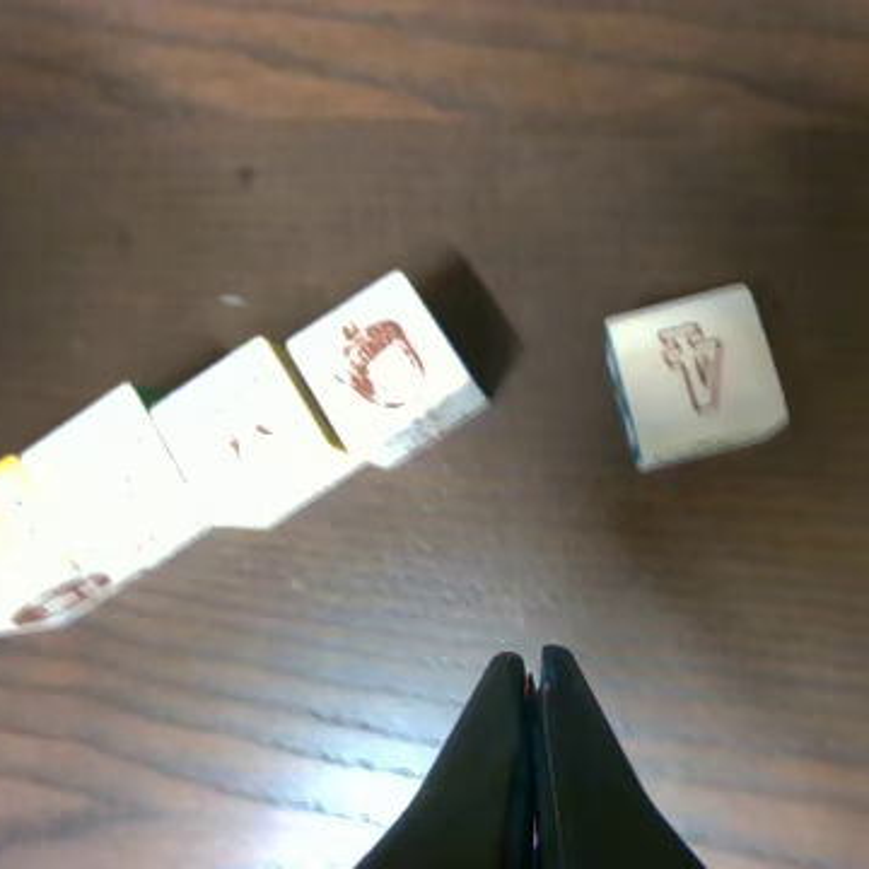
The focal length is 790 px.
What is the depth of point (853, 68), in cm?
19.6
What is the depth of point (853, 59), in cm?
19.7
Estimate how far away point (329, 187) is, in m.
0.21
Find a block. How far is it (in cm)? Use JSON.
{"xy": [693, 365], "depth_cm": 15.7}
